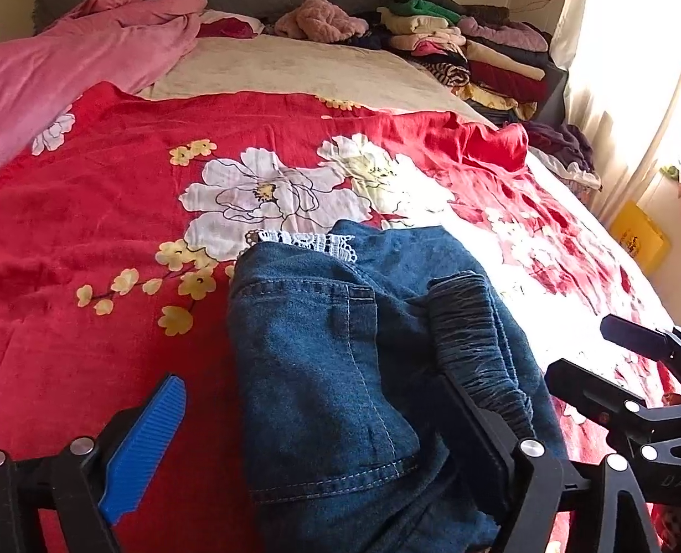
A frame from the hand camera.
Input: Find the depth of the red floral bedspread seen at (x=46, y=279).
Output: 7.2 inches
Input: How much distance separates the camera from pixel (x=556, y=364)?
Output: 5.1 inches
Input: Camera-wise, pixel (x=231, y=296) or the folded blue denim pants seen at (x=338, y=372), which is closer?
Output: the folded blue denim pants seen at (x=338, y=372)
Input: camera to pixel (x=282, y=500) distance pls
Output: 4.1 inches
